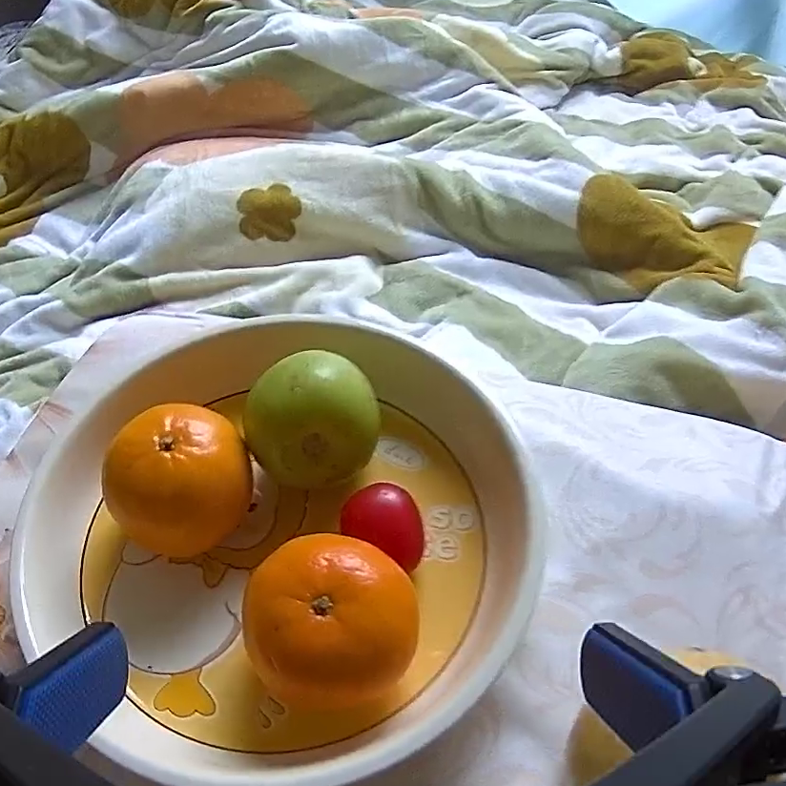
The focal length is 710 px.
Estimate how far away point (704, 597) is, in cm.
24.2
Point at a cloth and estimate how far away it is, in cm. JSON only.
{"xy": [771, 543], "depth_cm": 25.0}
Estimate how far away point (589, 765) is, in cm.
17.7
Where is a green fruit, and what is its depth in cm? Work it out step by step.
Pixel: (312, 416)
Edges: (264, 372), (362, 469)
Size in pixels = √((362 − 264)² + (469 − 372)²) = 138 px
Physical size ≈ 5.1 cm
Depth = focal length × physical size / size in pixels = 710 × 5.1 / 138 = 26.2 cm
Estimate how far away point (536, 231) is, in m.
0.609
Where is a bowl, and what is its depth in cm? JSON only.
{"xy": [518, 466], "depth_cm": 24.6}
